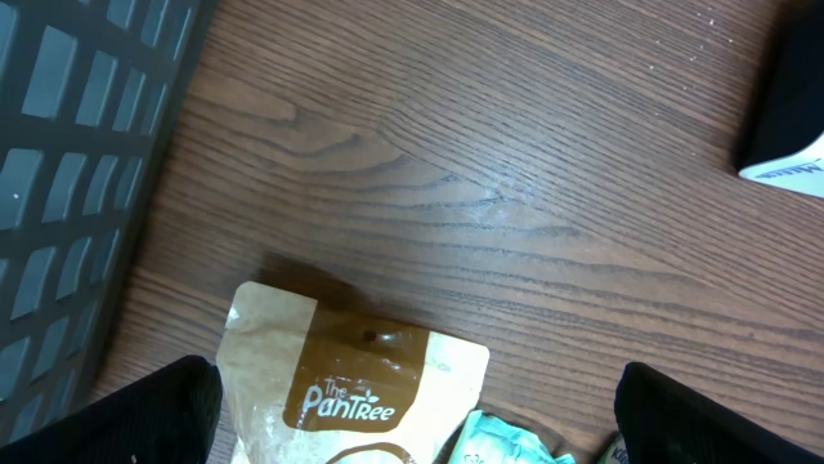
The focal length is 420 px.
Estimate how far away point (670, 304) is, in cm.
26.9
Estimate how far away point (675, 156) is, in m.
0.259
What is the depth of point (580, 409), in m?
0.273
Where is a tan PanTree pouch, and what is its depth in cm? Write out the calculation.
Pixel: (353, 386)
Edge pixels: (219, 366), (453, 430)
Span in pixels = sqrt((453 - 219)**2 + (430 - 366)**2) = 243 px
Real span ~ 14.0 cm
Depth = focal length * real span / span in pixels = 420 * 14.0 / 243 = 24.2 cm
